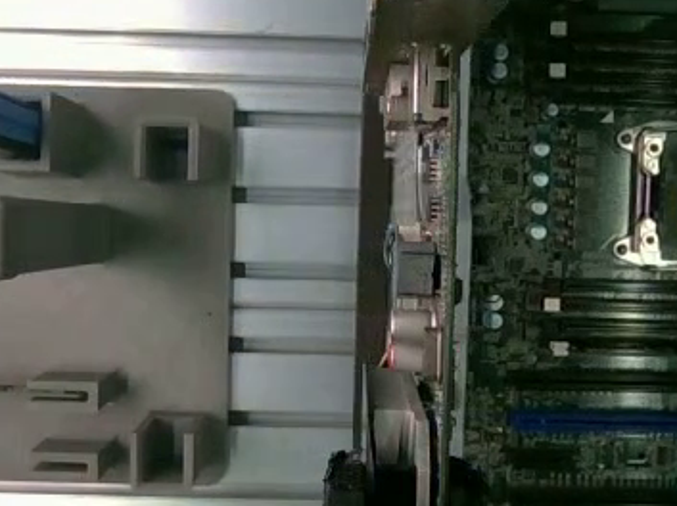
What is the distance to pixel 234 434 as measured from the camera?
1.323 feet

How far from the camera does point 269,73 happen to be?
396 mm

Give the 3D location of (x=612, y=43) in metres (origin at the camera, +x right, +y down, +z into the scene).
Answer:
(0.137, -0.104, 0.370)

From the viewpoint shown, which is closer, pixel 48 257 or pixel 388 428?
pixel 388 428

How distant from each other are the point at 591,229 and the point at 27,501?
1.078 ft

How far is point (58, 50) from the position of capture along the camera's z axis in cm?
39.9

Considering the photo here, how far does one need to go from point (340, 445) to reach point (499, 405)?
87 mm

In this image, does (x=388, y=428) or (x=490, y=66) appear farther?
(x=490, y=66)

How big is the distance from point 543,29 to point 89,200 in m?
0.245

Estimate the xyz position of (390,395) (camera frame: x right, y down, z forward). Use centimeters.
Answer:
(1.1, 2.9, 15.4)

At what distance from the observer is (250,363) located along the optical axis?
1.318 ft

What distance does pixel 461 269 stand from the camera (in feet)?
1.229

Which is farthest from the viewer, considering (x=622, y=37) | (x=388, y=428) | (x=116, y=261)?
(x=116, y=261)

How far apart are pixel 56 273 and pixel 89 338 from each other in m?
0.038

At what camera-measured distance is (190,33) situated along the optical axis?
1.301 ft

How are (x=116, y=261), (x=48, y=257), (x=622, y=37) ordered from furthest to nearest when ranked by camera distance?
(x=116, y=261)
(x=622, y=37)
(x=48, y=257)

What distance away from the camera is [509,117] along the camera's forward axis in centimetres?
37.6

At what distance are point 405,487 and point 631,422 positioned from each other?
0.927 feet

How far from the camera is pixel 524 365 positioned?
0.380m

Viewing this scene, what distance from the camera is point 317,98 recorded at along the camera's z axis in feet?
1.300

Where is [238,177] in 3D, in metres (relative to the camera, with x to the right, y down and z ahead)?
(-0.052, -0.040, 0.399)

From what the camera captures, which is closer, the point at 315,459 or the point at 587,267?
the point at 587,267

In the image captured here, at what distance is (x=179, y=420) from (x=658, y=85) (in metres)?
0.297
